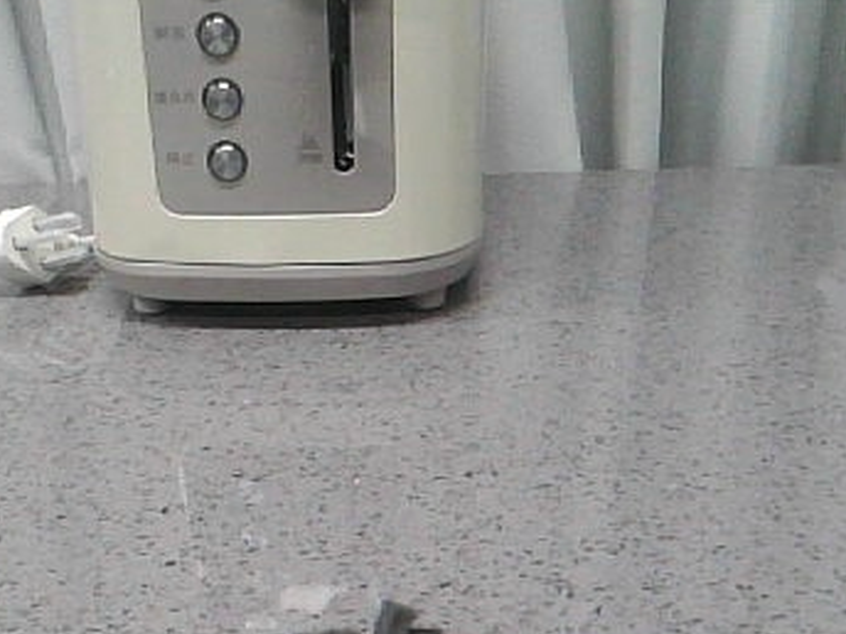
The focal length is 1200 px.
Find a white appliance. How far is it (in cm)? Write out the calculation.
Pixel: (281, 45)
Edges: (84, 103), (480, 103)
Span in pixels = 480 - 84 = 396 px
Actual span ≈ 13.8 cm
Depth = focal length * actual span / span in pixels = 1200 * 13.8 / 396 = 41.8 cm
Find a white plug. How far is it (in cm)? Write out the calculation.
Pixel: (25, 246)
Edges: (10, 209), (52, 278)
Span in pixels = sqrt((52 - 10)^2 + (278 - 209)^2) = 81 px
Actual span ≈ 3.1 cm
Depth = focal length * actual span / span in pixels = 1200 * 3.1 / 81 = 45.9 cm
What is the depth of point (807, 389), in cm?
38.3
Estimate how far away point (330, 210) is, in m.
0.42
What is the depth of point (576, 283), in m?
0.49
